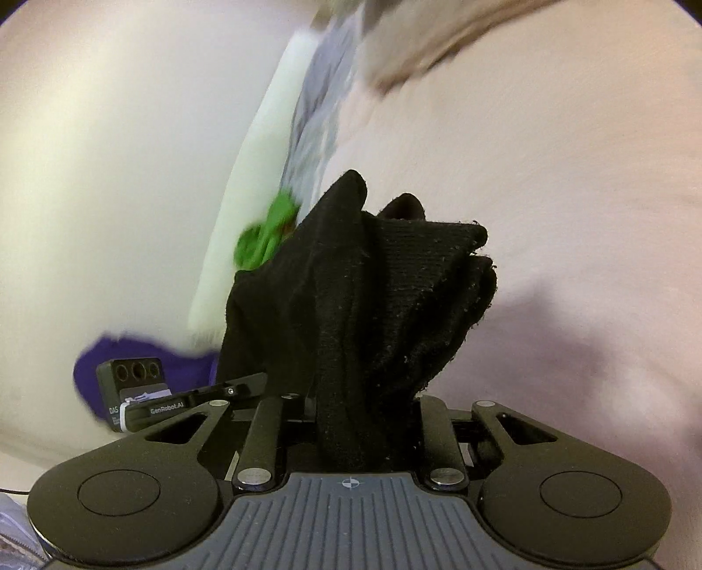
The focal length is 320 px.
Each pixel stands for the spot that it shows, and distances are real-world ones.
**How long would a straight line from pixel column 195, row 274 to pixel column 170, row 452 be? Round it.**
It's about 132cm.

**How far away from the viewer does pixel column 141, row 329 sit? Round it.**
Depth: 116cm.

**How far off is pixel column 195, row 274 from whoever took this picture? Round it.**
123cm.

**What's the camera's distance to pixel column 91, row 183? Round it.**
Somewhere near 98cm.

**Distance of pixel column 241, row 89 from the lens? Round it.**
Around 118cm.

